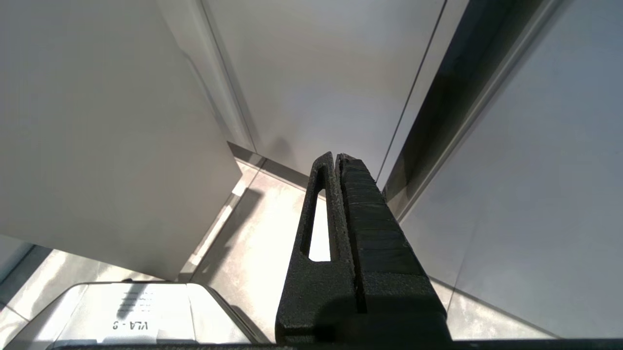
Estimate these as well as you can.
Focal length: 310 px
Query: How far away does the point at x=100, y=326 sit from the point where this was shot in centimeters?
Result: About 50.9 cm
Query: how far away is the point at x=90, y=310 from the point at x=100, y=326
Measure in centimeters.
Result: About 3.4 cm
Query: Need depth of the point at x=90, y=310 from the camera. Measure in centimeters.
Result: About 52.1 cm
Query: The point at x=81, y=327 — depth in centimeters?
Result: About 51.0 cm
